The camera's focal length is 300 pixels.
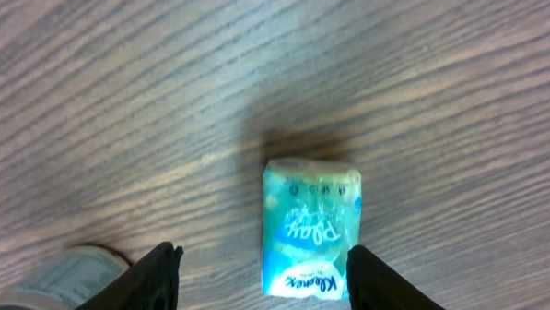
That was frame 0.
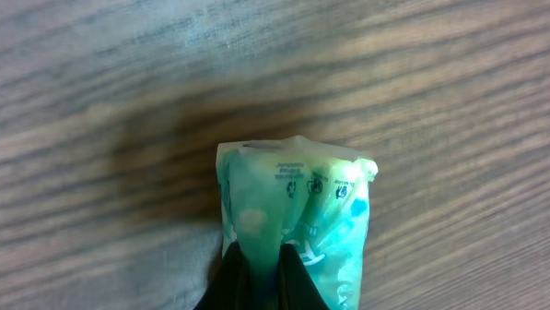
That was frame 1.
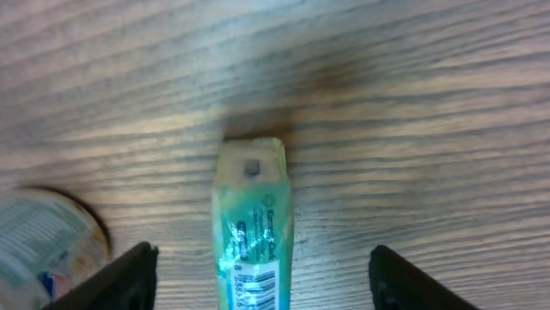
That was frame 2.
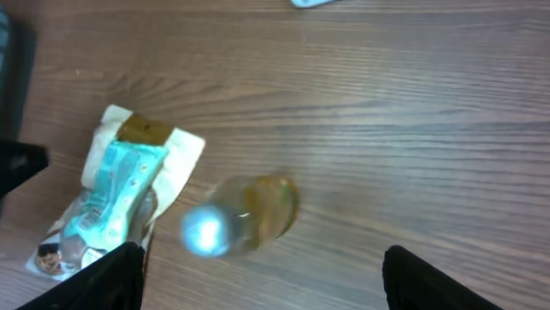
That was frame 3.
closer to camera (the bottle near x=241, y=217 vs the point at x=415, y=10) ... bottle near x=241, y=217
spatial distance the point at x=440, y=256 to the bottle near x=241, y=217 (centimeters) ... 20.7
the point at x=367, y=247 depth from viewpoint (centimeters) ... 30.0
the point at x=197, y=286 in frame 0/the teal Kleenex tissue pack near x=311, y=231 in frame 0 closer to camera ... teal Kleenex tissue pack near x=311, y=231 in frame 0
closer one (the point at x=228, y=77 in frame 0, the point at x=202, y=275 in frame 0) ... point at x=228, y=77 in frame 0
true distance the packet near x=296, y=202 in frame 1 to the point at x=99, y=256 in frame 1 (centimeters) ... 7.4
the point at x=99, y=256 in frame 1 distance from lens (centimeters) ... 10.4
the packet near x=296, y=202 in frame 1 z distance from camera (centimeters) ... 8.6
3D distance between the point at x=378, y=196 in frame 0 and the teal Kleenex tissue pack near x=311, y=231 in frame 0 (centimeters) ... 5.9
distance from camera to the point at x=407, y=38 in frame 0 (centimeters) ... 16.2
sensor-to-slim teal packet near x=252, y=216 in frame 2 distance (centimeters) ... 8.9
